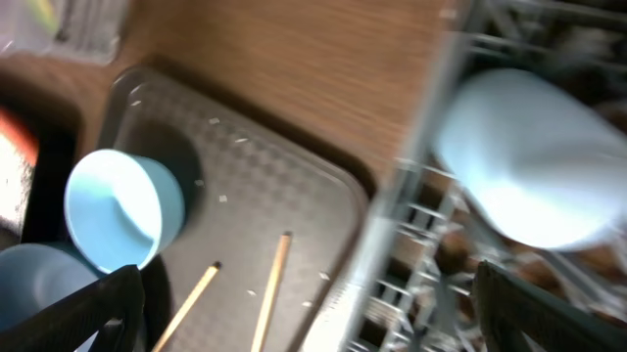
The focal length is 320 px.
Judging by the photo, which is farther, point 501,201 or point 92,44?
point 92,44

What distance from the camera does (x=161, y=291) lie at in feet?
1.14

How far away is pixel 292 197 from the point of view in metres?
0.29

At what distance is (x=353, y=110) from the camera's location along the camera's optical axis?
26.5 cm

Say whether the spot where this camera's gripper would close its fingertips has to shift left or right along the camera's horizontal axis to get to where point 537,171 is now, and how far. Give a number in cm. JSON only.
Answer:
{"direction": "right", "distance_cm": 9.6}

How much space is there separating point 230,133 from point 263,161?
0.04 meters

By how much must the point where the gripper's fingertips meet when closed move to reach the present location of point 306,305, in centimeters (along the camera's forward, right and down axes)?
(19.7, -0.4, 8.6)

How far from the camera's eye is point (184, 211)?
1.071ft

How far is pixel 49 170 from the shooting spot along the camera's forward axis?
376 millimetres

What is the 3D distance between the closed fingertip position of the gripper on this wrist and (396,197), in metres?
0.09

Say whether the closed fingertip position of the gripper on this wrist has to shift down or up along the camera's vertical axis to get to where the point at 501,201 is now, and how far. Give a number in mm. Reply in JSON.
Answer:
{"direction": "up", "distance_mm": 23}

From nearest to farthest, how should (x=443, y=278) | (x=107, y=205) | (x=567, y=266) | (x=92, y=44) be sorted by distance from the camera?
(x=567, y=266) < (x=443, y=278) < (x=92, y=44) < (x=107, y=205)

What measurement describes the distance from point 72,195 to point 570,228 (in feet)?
1.28

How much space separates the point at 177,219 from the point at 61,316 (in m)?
0.26

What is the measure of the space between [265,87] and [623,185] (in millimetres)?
247

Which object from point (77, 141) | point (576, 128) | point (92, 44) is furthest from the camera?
point (77, 141)

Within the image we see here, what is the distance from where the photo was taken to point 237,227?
1.009 feet

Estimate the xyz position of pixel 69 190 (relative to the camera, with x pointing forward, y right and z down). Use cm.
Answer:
(30.9, -23.7, 1.5)

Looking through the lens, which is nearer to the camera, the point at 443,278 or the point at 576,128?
the point at 576,128

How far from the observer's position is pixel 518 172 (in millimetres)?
136

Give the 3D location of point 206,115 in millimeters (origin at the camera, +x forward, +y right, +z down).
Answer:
(307, -101, -57)

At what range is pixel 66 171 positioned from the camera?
1.244 ft

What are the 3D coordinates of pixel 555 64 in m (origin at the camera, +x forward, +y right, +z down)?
(0.204, 0.159, -0.072)

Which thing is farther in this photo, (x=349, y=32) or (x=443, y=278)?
(x=349, y=32)

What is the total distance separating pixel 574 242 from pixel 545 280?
0.368ft

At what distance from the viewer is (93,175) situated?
312 mm

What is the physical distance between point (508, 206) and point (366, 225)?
12.9 centimetres
